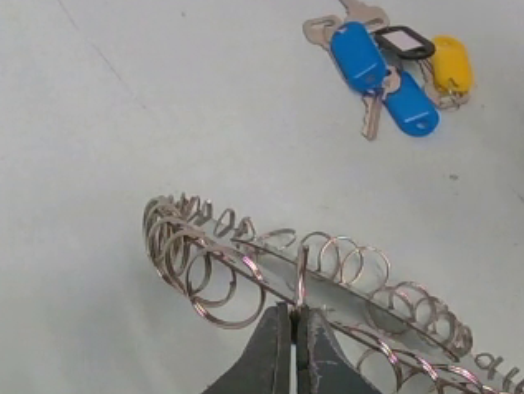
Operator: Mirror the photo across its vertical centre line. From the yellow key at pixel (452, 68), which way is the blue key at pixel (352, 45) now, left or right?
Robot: right
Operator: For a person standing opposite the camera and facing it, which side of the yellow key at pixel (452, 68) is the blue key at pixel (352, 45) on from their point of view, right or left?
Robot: right
